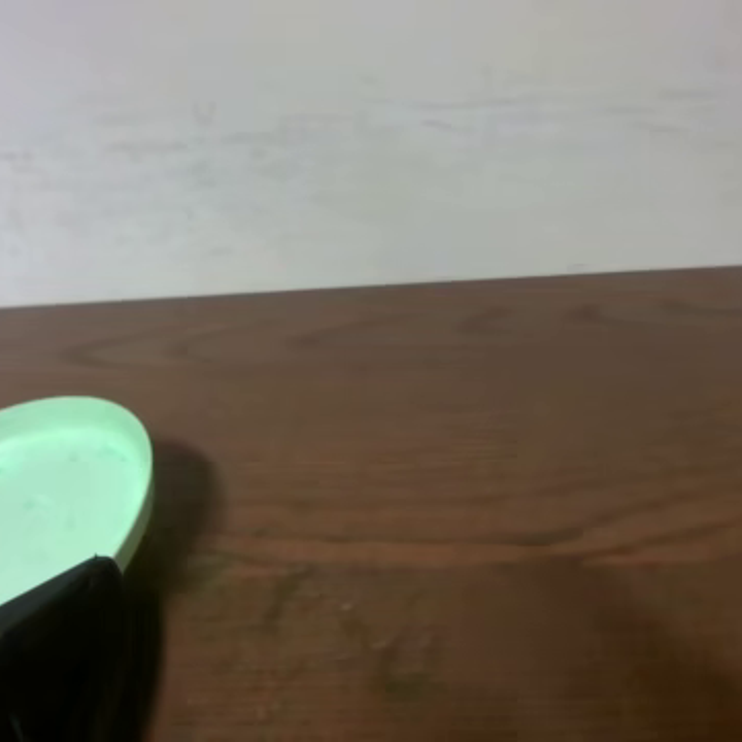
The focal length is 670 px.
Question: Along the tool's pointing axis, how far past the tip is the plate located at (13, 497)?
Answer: About 216 mm.

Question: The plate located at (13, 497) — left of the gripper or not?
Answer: Yes.

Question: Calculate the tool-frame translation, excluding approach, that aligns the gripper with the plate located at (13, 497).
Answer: Left by 229 mm, down by 136 mm.

